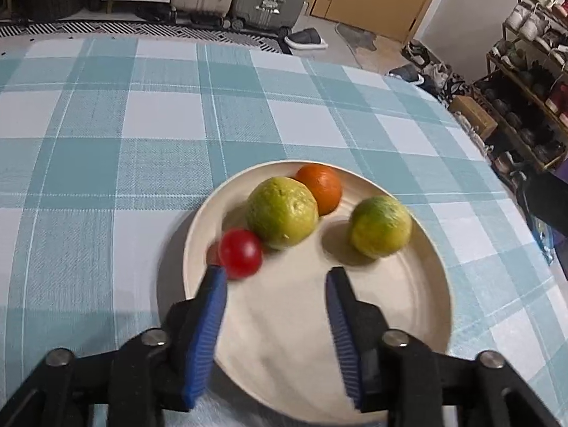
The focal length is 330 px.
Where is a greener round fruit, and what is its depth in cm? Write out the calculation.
Location: (380, 226)
Edge pixels: (372, 259), (387, 195)
Apparent size = sqrt((387 - 372)^2 + (259 - 195)^2) = 66 px
Actual size ≈ 4.8 cm
Depth = focal length * actual size / apparent size = 330 * 4.8 / 66 = 24.0 cm
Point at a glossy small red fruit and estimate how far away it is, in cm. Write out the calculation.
Location: (239, 253)
Edge pixels: (240, 228), (240, 279)
Apparent size = 279 - 228 = 51 px
Actual size ≈ 3.1 cm
Depth = focal length * actual size / apparent size = 330 * 3.1 / 51 = 20.1 cm
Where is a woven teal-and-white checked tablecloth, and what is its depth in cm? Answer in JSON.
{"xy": [72, 175], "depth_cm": 22.1}
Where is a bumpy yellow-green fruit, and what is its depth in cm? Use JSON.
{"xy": [282, 211], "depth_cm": 20.1}
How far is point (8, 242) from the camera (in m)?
0.168
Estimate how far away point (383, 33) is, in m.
2.266
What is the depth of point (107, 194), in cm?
22.2
